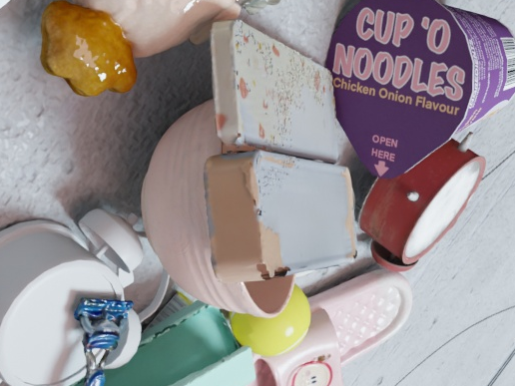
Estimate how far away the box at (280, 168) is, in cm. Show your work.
Endpoints: (242, 20), (267, 280)
Actual size ≈ 16.9 cm
Size in the image = √((267 - 242)² + (280 - 20)²) = 261 px
Focal length ≈ 920 px
Distance = focal length · actual size / size in the image = 920 · 16.9 / 261 = 59.6 cm
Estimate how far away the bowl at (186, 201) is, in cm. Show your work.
Endpoints: (179, 117), (271, 316)
Actual size ≈ 14.7 cm
Size in the image = √((271 - 179)² + (316 - 117)²) = 219 px
Distance = focal length · actual size / size in the image = 920 · 14.7 / 219 = 61.8 cm
